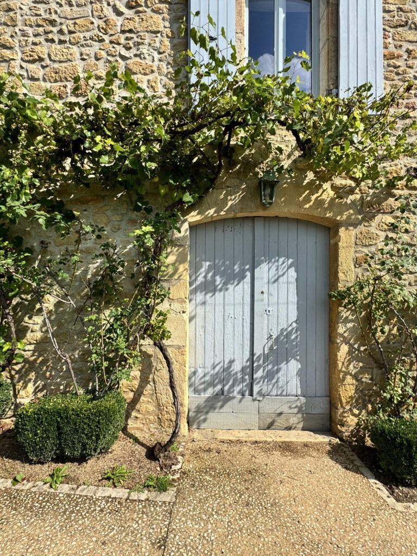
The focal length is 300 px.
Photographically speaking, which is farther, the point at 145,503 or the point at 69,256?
the point at 69,256

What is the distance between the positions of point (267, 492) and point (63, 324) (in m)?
2.41

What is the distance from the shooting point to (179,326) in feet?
10.1

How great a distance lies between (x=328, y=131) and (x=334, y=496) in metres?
3.01

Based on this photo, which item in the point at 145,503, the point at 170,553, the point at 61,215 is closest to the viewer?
the point at 170,553

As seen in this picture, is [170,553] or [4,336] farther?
[4,336]

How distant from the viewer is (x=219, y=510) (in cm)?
218

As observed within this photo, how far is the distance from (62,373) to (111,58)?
3.32 meters

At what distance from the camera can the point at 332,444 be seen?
3.02 m

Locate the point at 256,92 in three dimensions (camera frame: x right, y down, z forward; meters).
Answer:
(0.38, -1.48, 2.42)

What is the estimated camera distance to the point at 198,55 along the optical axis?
10.1 ft

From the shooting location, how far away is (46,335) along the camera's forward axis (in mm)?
3125

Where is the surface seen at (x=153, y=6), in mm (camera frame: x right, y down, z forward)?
(-569, -2826, 3158)

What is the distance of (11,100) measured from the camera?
243 cm

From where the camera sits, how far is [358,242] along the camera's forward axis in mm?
3127

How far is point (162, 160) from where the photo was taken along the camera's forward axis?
9.65ft

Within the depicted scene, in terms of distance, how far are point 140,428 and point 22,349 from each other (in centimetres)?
143

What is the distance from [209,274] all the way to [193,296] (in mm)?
301

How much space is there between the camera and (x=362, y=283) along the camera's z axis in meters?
3.01

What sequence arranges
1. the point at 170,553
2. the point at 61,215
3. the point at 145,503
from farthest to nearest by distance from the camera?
the point at 61,215, the point at 145,503, the point at 170,553

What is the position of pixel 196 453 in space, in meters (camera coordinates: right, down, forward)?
(-0.11, 1.65, 2.85)

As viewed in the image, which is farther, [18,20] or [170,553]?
[18,20]

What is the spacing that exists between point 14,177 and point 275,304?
2.75 metres
